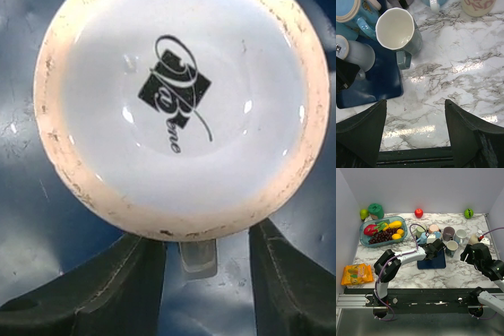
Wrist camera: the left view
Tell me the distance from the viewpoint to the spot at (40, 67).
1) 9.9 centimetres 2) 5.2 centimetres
1)
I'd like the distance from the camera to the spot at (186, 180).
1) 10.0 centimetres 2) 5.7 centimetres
1)
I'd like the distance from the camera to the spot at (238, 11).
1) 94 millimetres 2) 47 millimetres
1)
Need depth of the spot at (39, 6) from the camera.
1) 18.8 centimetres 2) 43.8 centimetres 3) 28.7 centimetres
1)
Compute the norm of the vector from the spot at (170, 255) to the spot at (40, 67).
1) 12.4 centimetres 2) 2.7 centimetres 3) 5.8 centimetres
1)
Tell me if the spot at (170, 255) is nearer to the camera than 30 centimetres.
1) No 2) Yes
2)
